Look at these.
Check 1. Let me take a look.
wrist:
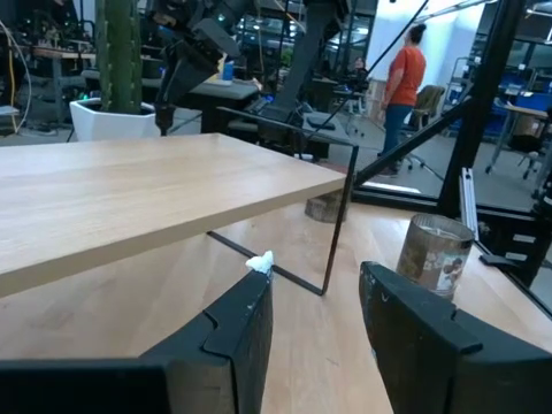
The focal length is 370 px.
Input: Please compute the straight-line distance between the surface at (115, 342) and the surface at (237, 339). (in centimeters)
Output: around 31.0 centimeters
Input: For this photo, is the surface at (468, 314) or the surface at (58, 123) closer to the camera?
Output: the surface at (468, 314)
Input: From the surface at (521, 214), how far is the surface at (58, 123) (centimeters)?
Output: around 502.3 centimeters
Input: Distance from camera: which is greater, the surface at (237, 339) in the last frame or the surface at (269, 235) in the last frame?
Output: the surface at (269, 235) in the last frame
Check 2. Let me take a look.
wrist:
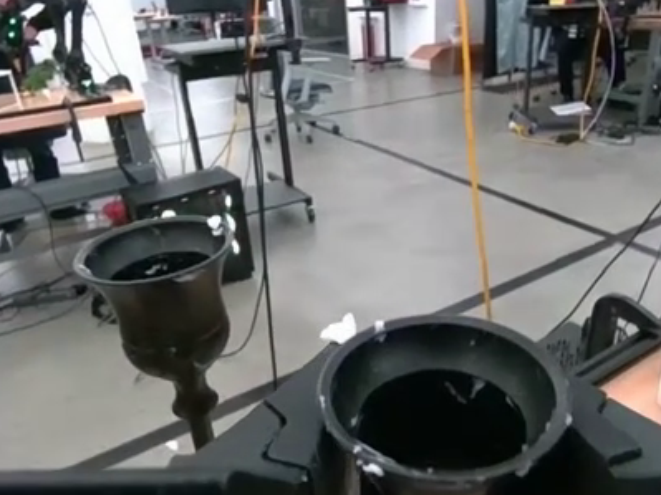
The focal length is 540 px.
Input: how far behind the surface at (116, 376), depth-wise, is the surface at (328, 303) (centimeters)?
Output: around 35.7 centimeters
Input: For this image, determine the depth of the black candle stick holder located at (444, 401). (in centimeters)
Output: around 9.4 centimeters
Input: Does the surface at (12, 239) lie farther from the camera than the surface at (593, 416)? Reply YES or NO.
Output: YES
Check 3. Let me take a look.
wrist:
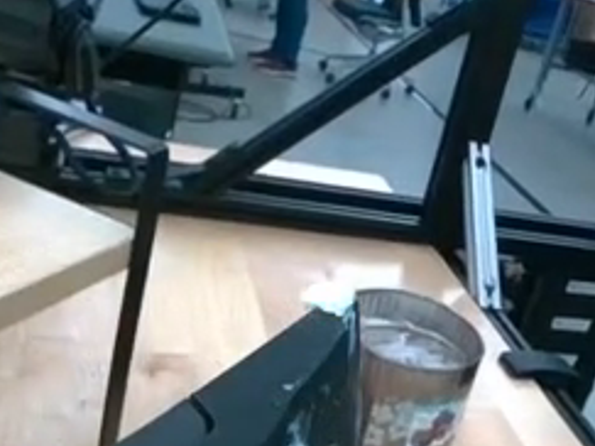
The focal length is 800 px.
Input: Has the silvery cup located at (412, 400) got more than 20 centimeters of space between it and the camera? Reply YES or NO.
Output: YES
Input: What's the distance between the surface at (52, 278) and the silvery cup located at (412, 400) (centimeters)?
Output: around 18.2 centimeters
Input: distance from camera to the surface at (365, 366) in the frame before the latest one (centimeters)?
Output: around 9.0 centimeters
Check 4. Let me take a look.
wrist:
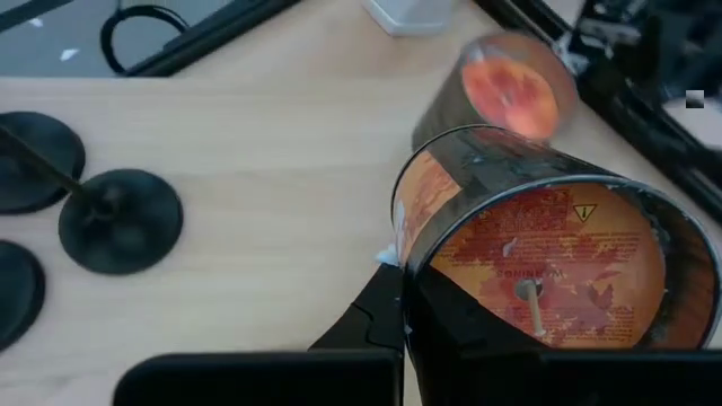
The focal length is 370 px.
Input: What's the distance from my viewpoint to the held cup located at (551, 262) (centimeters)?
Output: around 11.5 centimeters
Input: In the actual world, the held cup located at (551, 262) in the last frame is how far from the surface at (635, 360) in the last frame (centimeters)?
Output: around 8.7 centimeters
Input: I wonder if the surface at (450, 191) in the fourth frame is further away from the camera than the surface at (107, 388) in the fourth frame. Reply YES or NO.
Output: NO
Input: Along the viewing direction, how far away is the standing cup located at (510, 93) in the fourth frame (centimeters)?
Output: around 21.6 centimeters
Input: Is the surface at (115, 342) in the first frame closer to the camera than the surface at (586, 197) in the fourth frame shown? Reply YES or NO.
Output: NO
